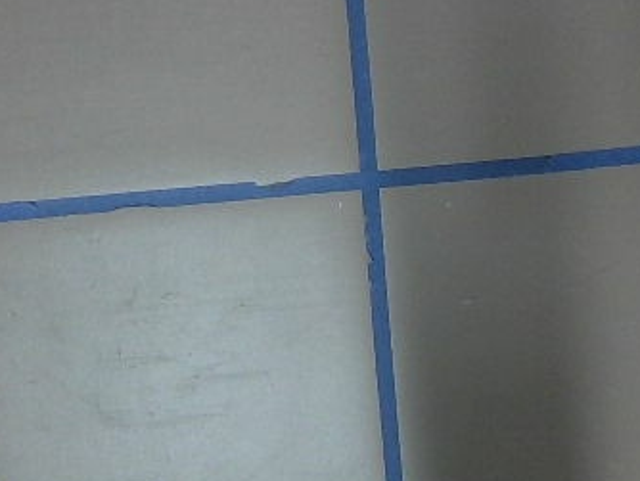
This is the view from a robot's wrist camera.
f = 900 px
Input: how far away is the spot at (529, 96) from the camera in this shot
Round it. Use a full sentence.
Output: The range from the camera to the spot at (529, 96) is 0.50 m.
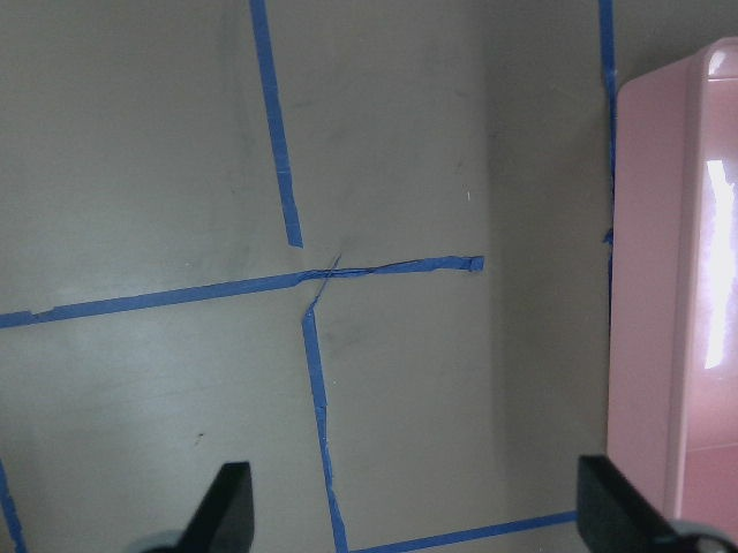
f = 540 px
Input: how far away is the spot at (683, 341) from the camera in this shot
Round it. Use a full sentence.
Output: The range from the camera to the spot at (683, 341) is 0.33 m.
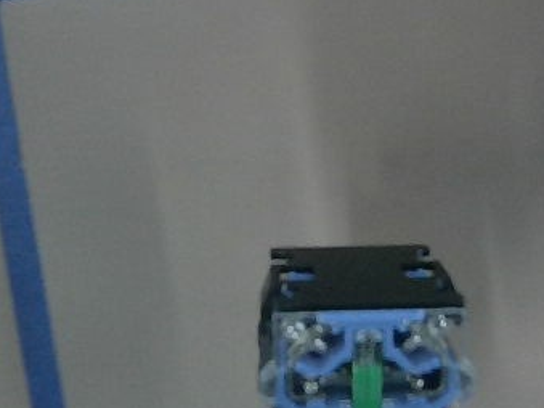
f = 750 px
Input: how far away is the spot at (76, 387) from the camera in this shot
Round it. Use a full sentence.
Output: The range from the camera to the spot at (76, 387) is 0.22 m.
